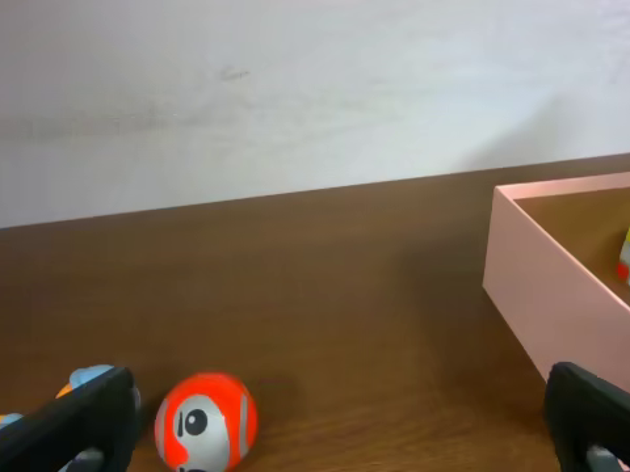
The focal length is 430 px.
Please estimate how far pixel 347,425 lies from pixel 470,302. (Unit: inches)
The straight-line distance between pixel 347,425 and pixel 470,302 is 6.4 inches.
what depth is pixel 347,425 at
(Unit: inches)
Pixel 347,425 appears at a camera distance of 11.0 inches.
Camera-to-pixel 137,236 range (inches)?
From where the picture was taken, pixel 137,236 is about 22.1 inches away.
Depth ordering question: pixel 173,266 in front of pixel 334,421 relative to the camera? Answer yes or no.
No
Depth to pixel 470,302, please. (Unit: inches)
The z-distance from the camera to pixel 470,302 is 14.6 inches.
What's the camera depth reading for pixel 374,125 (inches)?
The depth at pixel 374,125 is 23.5 inches.
